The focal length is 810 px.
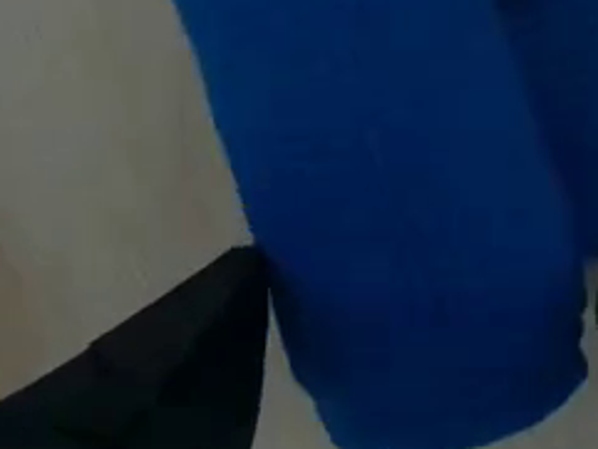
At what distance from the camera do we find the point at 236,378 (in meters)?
0.090

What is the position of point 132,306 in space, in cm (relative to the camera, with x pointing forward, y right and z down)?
(15.9, -3.1, 1.5)

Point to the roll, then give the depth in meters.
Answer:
[410, 140], 0.091 meters

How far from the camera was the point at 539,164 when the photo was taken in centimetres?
9.5

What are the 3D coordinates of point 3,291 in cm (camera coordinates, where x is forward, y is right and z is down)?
(17.1, -6.0, 1.3)

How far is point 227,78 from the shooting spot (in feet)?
0.314

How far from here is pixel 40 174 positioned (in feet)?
0.531

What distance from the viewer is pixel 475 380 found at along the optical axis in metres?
0.097

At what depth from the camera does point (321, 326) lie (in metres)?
0.099

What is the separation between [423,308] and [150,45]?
7.8 cm

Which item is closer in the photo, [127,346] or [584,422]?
[127,346]

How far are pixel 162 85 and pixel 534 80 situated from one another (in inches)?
2.85

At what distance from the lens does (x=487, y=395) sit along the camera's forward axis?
0.097 m

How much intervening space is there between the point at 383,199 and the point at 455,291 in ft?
0.045

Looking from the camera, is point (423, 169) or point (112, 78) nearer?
point (423, 169)

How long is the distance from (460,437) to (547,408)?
0.037ft

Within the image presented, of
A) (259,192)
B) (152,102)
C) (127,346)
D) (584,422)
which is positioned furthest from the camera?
(152,102)

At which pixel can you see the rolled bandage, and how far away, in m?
[423, 363], 0.097 m

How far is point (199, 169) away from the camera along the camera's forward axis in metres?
0.147
